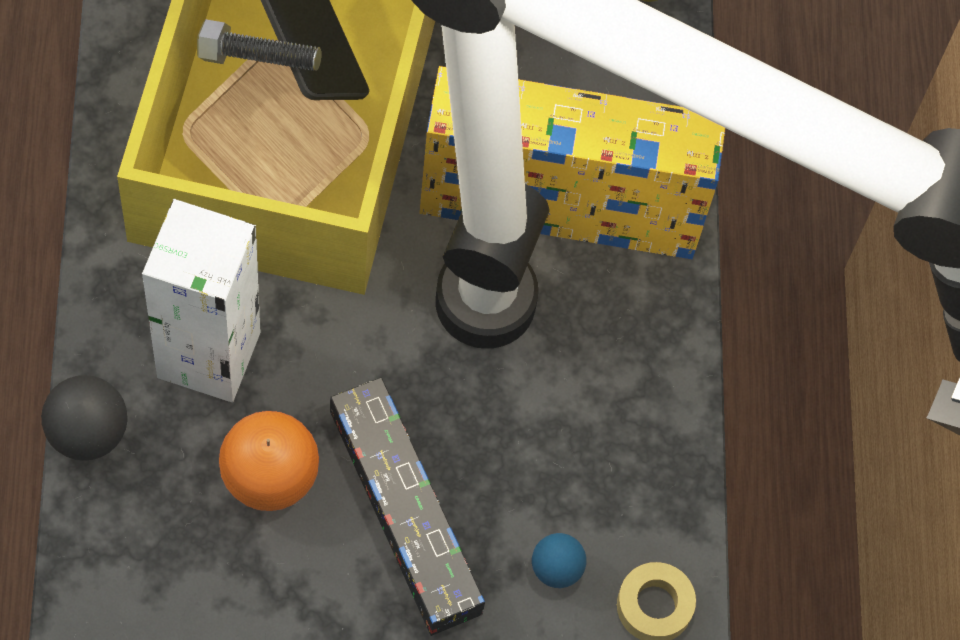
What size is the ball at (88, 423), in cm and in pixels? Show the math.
Actual size: about 6.5 cm
Opposite edges: (53, 388), (113, 447)
Apparent size = sqrt((113 - 53)^2 + (447 - 388)^2) = 84 px
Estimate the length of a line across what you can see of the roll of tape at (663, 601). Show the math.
Actual size: about 6.1 cm
Opposite edges: (617, 601), (695, 601)
Apparent size = 695 - 617 = 78 px
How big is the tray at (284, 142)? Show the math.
Actual size: about 11.7 cm
Opposite edges: (225, 81), (326, 185)
Apparent size = sqrt((326 - 225)^2 + (185 - 81)^2) = 145 px
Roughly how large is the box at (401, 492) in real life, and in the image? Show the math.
Actual size: about 20.5 cm
Opposite edges: (354, 388), (460, 623)
Apparent size = sqrt((460 - 354)^2 + (623 - 388)^2) = 258 px
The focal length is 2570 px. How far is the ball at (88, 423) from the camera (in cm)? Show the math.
Depth = focal length * actual size / apparent size = 2570 * 6.5 / 84 = 198.9 cm
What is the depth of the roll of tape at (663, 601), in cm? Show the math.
Depth = focal length * actual size / apparent size = 2570 * 6.1 / 78 = 201.0 cm
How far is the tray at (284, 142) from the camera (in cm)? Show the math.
Depth = focal length * actual size / apparent size = 2570 * 11.7 / 145 = 207.4 cm
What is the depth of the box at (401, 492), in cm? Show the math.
Depth = focal length * actual size / apparent size = 2570 * 20.5 / 258 = 204.2 cm
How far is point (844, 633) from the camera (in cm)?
271.4
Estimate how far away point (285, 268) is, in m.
2.092
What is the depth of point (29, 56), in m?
2.926
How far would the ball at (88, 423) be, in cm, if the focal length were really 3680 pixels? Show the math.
Depth = focal length * actual size / apparent size = 3680 * 6.5 / 84 = 284.8 cm
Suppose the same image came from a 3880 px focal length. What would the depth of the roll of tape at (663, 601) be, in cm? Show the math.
Depth = focal length * actual size / apparent size = 3880 * 6.1 / 78 = 303.4 cm
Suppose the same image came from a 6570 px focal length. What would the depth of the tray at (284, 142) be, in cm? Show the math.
Depth = focal length * actual size / apparent size = 6570 * 11.7 / 145 = 530.1 cm
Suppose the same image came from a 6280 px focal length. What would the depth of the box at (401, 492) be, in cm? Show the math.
Depth = focal length * actual size / apparent size = 6280 * 20.5 / 258 = 499.0 cm
